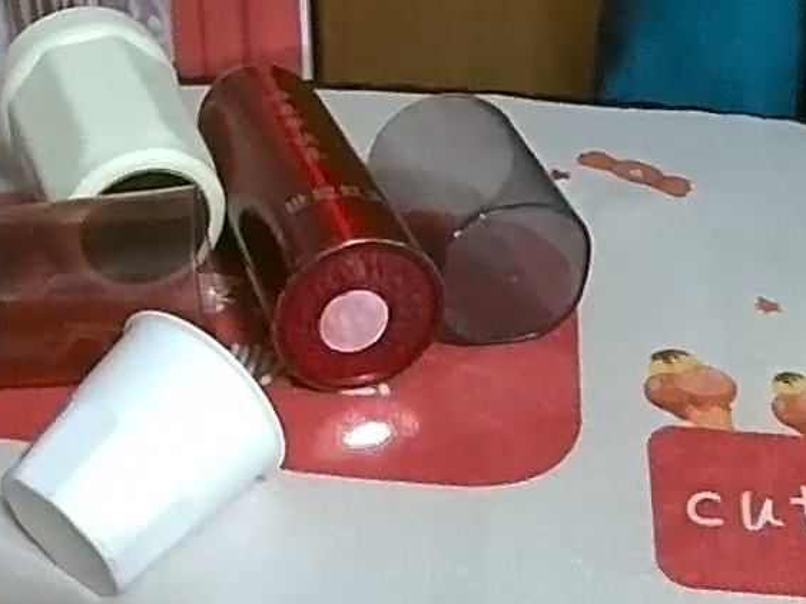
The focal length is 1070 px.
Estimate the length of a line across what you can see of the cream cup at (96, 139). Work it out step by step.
Actual size ~ 7.7 cm
Edge pixels: (20, 169), (188, 104)
Size in the image = sqrt((188 - 20)**2 + (169 - 104)**2) = 180 px
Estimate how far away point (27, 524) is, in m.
0.319
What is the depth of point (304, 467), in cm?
35.7
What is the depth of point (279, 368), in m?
0.399
